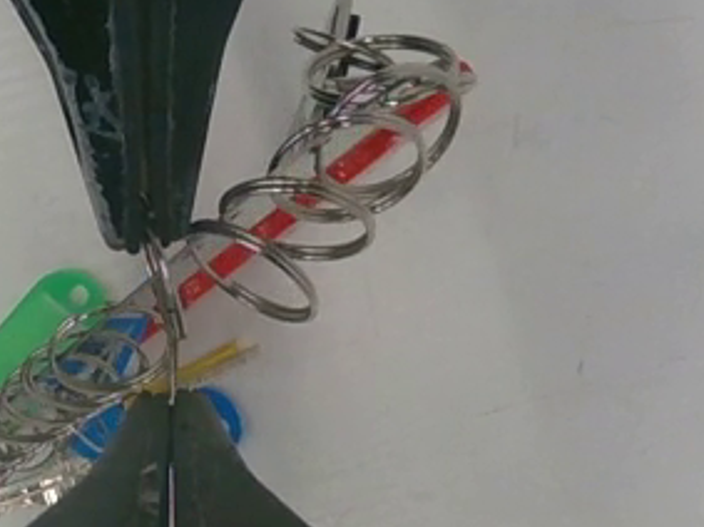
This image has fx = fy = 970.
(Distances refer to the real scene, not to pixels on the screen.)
A straight line from the spot at (x=245, y=391) to the spot at (x=143, y=130) would be 14.5 cm long.
The range from the camera to the spot at (x=220, y=518) is 9.4 cm.
From the lens, the spot at (x=245, y=391) is about 26.2 cm away.
Between the spot at (x=1, y=244) and the spot at (x=180, y=468), the more distant from the lens is the spot at (x=1, y=244).
The straight-line distance between the spot at (x=220, y=518) and the spot at (x=26, y=336) is 16.5 cm.
